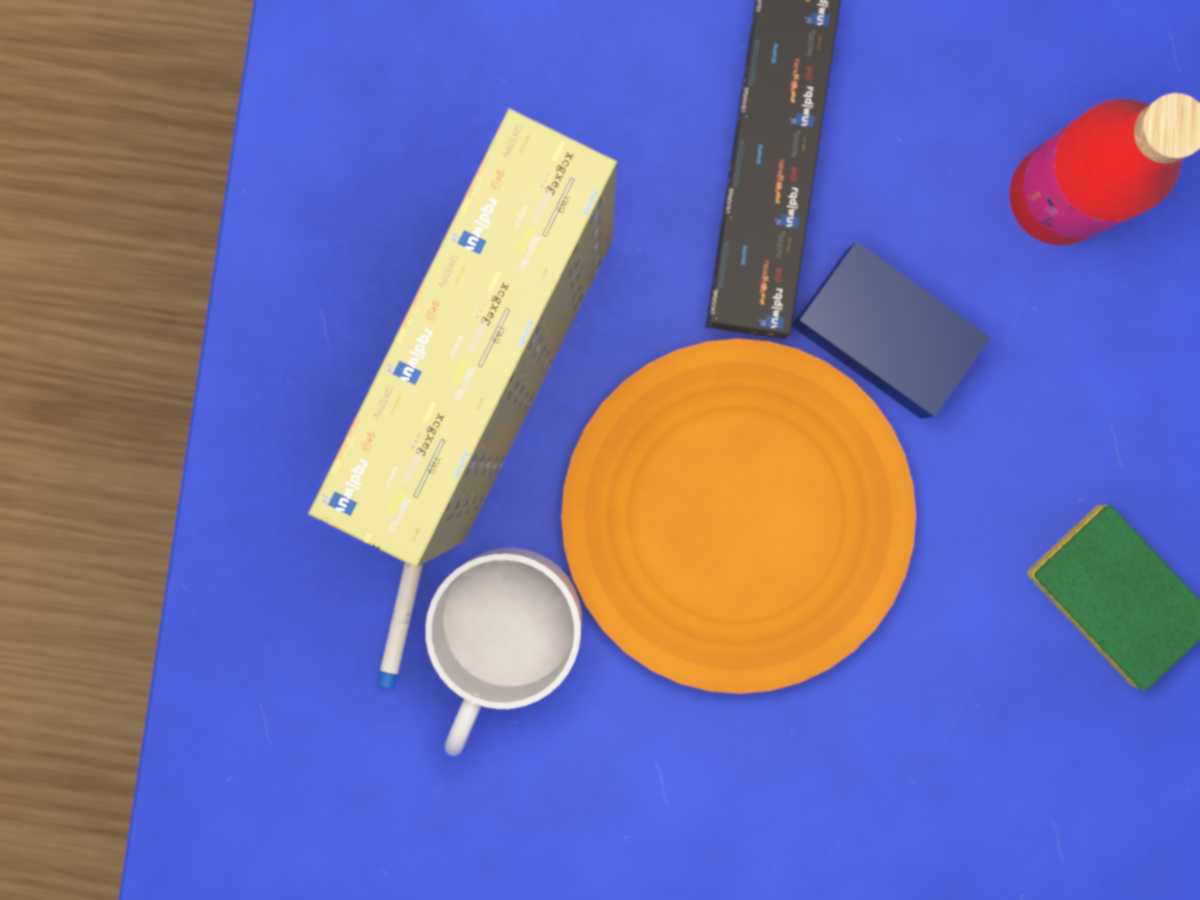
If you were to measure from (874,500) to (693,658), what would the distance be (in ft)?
0.45

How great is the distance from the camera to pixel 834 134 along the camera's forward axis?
1.15 metres

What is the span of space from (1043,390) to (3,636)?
1317mm

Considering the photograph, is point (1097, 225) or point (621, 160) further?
point (621, 160)

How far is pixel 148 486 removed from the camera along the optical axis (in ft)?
6.87

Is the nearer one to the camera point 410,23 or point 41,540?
point 410,23

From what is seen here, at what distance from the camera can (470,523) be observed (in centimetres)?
111.8

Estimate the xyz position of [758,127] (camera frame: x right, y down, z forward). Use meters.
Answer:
(0.089, -0.182, 1.112)

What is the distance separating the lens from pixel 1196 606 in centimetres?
112.5

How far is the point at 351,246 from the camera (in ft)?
3.78

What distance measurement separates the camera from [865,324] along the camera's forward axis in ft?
3.61

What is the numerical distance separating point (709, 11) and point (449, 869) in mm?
522

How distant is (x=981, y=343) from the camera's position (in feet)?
3.61

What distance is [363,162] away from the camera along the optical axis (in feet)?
3.78

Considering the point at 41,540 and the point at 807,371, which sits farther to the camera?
the point at 41,540

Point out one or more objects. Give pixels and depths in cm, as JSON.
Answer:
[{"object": "plate", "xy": [738, 516], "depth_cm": 114.6}, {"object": "pen", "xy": [399, 626], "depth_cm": 113.9}]

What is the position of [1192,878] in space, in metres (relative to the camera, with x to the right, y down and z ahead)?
(0.344, 0.249, 1.148)

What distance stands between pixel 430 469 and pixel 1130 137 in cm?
37.6
